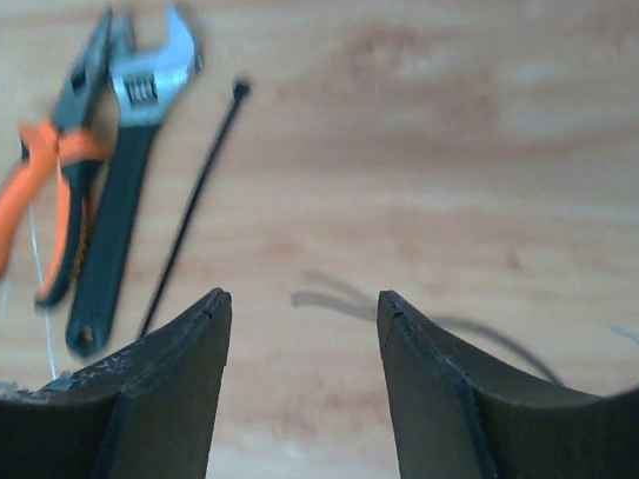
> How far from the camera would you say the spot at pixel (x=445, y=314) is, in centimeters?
22.7
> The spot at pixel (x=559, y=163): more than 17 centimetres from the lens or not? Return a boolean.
true
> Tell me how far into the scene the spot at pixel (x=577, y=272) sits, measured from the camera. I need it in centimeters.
22.1
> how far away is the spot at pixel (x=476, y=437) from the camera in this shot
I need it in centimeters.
6.6
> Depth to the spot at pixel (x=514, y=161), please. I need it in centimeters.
22.6
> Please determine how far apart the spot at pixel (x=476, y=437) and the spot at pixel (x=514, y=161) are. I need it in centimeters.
18.7
